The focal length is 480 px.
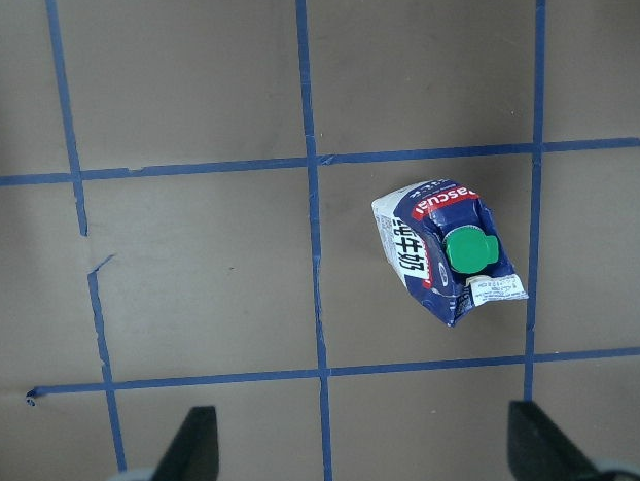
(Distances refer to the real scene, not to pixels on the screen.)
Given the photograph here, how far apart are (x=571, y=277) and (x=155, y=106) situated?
480 millimetres

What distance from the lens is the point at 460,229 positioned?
0.33m

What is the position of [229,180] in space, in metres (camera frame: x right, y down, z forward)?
(-0.094, -0.062, 0.501)

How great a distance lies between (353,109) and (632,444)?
521 millimetres

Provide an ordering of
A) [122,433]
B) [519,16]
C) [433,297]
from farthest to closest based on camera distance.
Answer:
[122,433] > [519,16] > [433,297]

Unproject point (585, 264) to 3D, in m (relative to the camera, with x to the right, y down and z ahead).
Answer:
(0.294, 0.026, 0.525)

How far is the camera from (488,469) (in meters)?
0.58

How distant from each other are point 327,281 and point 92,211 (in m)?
0.26

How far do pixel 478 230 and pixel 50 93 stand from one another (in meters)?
0.43

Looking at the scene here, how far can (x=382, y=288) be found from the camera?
528 mm

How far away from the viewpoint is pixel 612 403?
0.56 meters

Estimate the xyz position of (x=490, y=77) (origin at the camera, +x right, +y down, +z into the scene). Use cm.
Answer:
(17.2, -16.5, 48.3)

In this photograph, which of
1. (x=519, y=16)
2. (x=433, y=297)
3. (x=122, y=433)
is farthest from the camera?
(x=122, y=433)

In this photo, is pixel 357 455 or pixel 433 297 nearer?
pixel 433 297

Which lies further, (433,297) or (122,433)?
(122,433)

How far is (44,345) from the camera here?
1.757 feet

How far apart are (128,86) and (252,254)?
0.692 ft

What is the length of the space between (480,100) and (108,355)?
0.49 m

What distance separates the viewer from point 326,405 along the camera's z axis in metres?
0.56

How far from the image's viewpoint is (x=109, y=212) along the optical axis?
1.661ft

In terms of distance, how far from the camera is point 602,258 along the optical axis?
524 mm

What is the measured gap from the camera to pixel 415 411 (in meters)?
0.56
